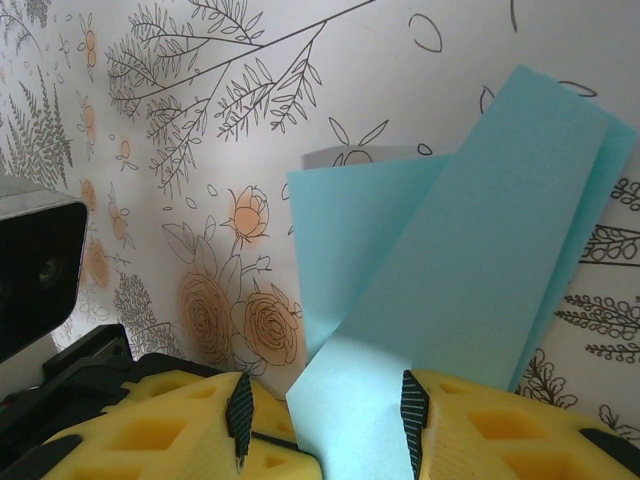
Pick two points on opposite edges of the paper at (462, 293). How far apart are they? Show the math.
Real size ≈ 3.3 cm
Edge pixels: (394, 246), (526, 338)
Size in the image = √((526 − 394)² + (338 − 246)²) = 161 px
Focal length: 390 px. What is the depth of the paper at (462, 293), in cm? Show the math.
Distance = focal length × real size ÷ size in the image = 390 × 3.3 ÷ 161 = 8.0 cm
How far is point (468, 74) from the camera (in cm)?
8.0
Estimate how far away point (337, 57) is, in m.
0.10
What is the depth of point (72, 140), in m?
0.22
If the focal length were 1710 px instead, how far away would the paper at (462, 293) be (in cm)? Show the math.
Distance = focal length × real size ÷ size in the image = 1710 × 3.3 ÷ 161 = 35.0 cm
